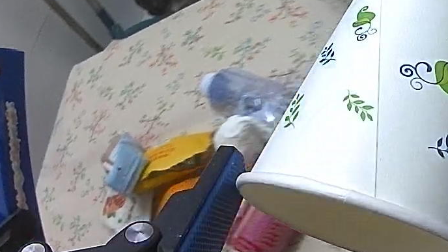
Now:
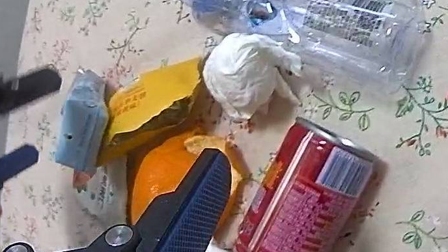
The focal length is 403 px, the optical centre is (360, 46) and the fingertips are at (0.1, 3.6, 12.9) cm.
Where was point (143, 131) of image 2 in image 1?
[170, 171]
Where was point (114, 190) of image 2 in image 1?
[140, 214]
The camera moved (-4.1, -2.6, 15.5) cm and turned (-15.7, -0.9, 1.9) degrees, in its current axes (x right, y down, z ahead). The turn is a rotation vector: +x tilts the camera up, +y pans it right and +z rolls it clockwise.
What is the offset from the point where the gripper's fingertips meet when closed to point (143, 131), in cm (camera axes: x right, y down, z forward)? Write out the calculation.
Match in image 1: (170, 171)
Lens distortion: too large to triangulate
Estimated depth ≈ 23.7 cm
Right of the camera ≈ -14.5 cm
Down from the camera ≈ 5.6 cm
From the fingertips = (right, down, depth) - fingertips = (-14.5, 5.6, 23.7) - (0.1, 3.6, 12.9) = (-14.6, 2.0, 10.8) cm
Would the fingertips close on that exact spot? no
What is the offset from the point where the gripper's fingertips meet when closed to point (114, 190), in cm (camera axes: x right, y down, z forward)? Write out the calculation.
Match in image 1: (140, 214)
Lens distortion: too large to triangulate
Estimated depth ≈ 26.2 cm
Right of the camera ≈ -19.5 cm
Down from the camera ≈ 11.4 cm
From the fingertips = (right, down, depth) - fingertips = (-19.5, 11.4, 26.2) - (0.1, 3.6, 12.9) = (-19.6, 7.8, 13.3) cm
Would the fingertips close on that exact spot? no
